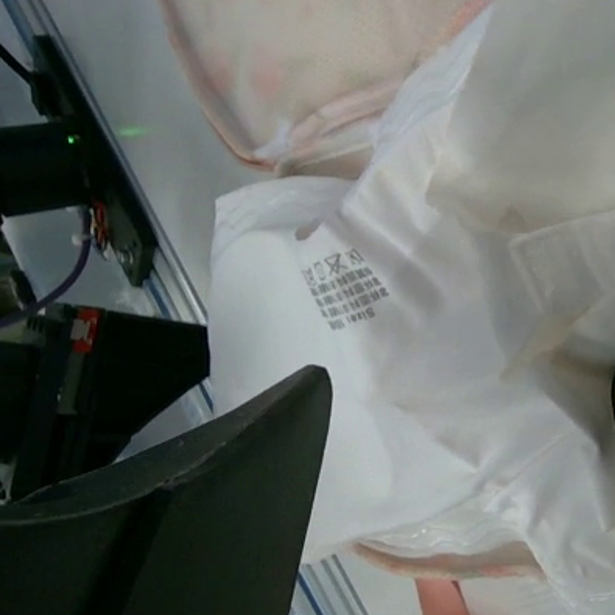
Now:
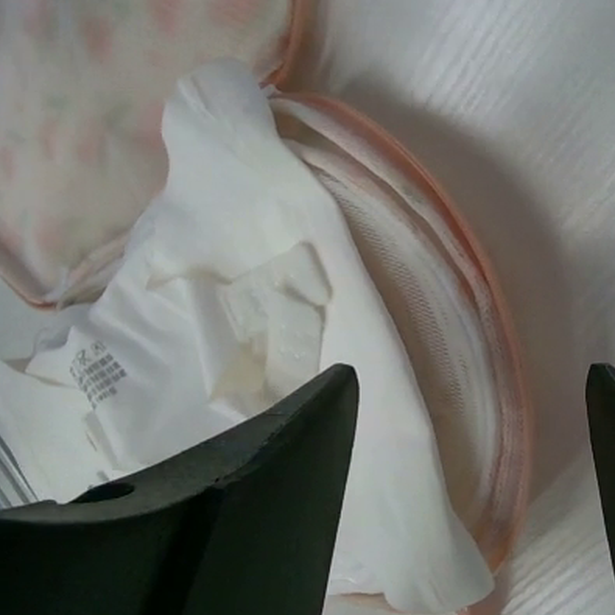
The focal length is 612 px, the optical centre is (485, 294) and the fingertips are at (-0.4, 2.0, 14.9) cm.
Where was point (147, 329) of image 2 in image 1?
[421, 243]
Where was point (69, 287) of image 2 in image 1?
[290, 146]
